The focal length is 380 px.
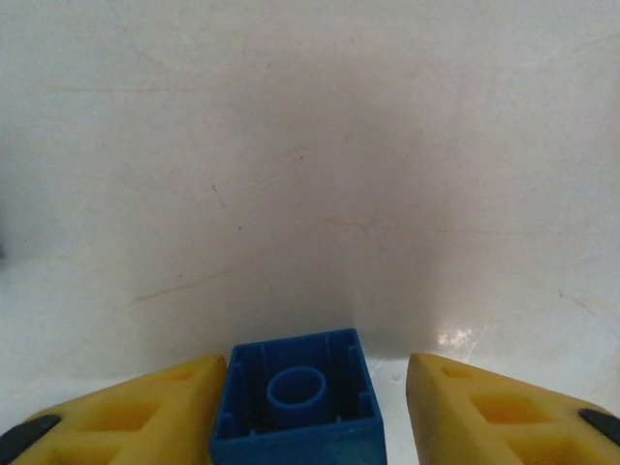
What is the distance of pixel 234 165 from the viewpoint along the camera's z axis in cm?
8.4

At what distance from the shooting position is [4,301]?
90 millimetres

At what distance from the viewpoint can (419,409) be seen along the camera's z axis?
0.275 feet

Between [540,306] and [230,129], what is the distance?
0.089 meters

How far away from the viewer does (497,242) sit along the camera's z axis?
9.2 cm

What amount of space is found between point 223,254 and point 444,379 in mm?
55

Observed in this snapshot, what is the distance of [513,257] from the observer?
0.306ft

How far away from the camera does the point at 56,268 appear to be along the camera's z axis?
3.49 inches

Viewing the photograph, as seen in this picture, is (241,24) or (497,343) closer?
(241,24)

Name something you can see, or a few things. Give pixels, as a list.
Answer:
- blue brick [297, 402]

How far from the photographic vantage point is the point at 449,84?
8.1 centimetres

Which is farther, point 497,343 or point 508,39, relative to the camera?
point 497,343

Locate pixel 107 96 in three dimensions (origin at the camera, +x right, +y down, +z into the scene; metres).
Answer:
(-0.042, -0.028, 0.078)

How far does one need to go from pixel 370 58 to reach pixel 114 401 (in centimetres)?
8.4

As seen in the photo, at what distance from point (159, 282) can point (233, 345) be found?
0.024 meters

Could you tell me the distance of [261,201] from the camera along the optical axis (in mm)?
86

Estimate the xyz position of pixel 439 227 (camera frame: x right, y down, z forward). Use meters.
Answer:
(0.031, -0.001, 0.090)
